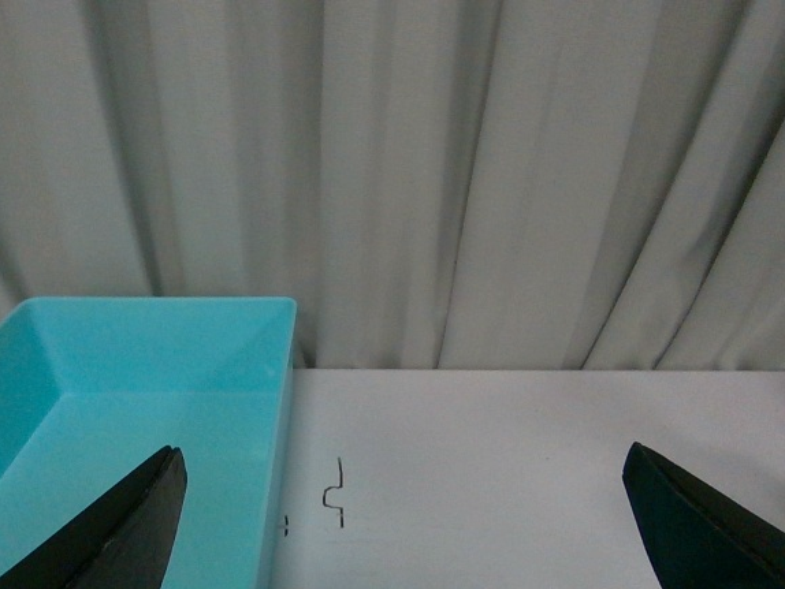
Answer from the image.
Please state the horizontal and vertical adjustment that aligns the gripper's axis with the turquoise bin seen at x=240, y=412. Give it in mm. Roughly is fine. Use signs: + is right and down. (-106, 240)
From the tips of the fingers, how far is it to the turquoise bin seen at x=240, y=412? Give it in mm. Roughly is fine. 413
